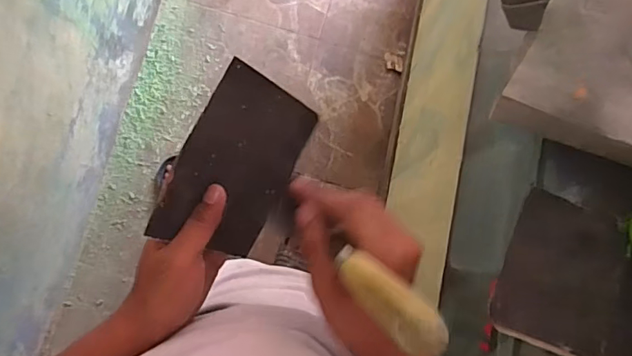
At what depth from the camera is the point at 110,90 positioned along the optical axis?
4.175ft

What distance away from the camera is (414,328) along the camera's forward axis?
0.27m

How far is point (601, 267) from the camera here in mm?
488

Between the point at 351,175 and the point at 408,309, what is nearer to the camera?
the point at 408,309

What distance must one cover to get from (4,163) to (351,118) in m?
0.88

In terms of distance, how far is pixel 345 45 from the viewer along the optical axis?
148.0 centimetres

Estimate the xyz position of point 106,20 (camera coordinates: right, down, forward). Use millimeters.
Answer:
(-475, -356, 1148)

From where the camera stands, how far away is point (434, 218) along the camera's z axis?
84.3 centimetres

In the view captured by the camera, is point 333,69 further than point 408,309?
Yes

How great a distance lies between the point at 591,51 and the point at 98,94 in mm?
1079

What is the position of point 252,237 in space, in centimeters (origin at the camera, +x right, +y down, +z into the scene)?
(-5.4, 5.0, 42.8)

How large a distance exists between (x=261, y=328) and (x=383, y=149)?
3.702ft

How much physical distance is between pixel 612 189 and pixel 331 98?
3.379 ft

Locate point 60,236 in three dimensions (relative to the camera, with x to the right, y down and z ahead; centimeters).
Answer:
(-60.8, 13.9, 120.9)

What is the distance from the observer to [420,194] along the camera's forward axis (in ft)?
3.09

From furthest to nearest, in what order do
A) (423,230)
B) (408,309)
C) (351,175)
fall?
(351,175) > (423,230) > (408,309)

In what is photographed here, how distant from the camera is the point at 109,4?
1142 mm

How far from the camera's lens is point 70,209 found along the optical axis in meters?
1.23

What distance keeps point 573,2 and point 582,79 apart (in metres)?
0.08

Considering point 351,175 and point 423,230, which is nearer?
point 423,230

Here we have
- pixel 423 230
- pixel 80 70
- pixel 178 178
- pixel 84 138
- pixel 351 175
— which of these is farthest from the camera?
pixel 351 175

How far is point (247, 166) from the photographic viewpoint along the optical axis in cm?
39.6

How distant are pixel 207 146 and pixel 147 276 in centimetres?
10.2
